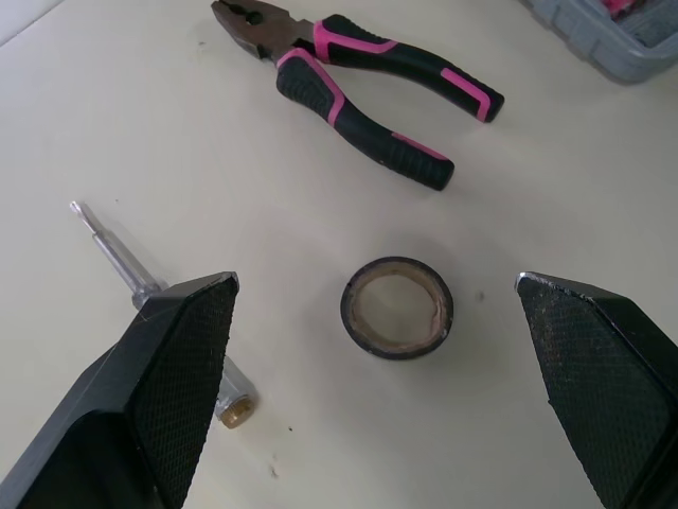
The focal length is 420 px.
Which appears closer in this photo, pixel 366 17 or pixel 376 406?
pixel 376 406

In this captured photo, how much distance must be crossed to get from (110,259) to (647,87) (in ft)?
0.82

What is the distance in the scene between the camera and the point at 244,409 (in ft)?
0.50

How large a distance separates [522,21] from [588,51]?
0.115 ft

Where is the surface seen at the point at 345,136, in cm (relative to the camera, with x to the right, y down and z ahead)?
(0.3, -5.2, 18.5)

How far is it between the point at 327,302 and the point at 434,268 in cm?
4.5

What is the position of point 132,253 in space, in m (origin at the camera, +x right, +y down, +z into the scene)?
(-0.089, 0.000, 0.178)

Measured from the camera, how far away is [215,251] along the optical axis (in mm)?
177

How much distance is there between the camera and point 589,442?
0.07 m

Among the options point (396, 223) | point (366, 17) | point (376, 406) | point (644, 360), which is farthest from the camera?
point (366, 17)

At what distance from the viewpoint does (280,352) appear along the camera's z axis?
0.16 m

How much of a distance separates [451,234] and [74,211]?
167mm

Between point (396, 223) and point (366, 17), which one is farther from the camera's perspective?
point (366, 17)

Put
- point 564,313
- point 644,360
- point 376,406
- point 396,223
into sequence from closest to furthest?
1. point 644,360
2. point 564,313
3. point 376,406
4. point 396,223

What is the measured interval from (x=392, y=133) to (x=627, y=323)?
0.13 meters

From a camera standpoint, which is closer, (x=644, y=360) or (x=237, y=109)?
(x=644, y=360)

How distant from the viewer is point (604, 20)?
0.19m

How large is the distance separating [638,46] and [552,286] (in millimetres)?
161

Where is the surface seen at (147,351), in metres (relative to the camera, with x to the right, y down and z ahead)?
(-0.029, 0.015, 0.063)

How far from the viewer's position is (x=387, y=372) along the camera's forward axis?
0.508 feet

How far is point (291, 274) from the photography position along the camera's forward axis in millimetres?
171

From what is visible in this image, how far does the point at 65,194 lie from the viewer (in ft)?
0.63

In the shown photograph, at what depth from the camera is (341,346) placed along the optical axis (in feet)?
0.53
